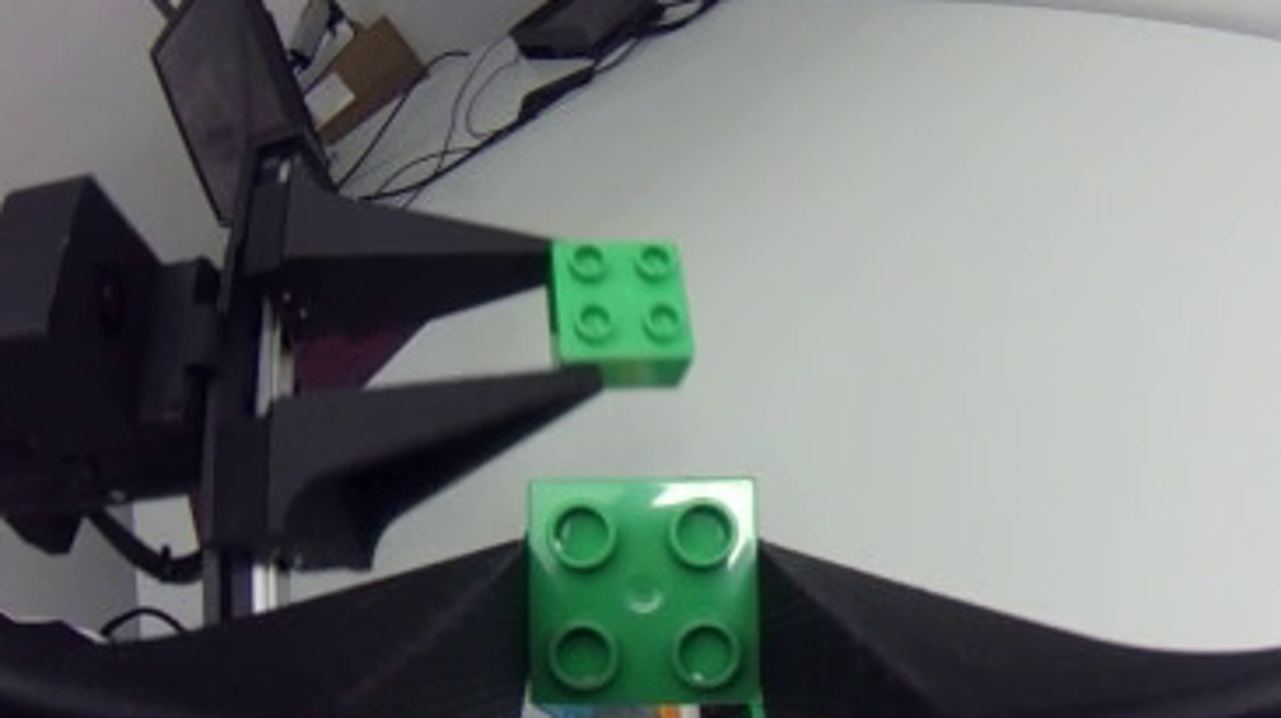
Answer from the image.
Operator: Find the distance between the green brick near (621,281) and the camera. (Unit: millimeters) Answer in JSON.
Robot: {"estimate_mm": 192}
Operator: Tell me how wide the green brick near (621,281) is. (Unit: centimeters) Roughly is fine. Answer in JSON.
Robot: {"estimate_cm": 3}
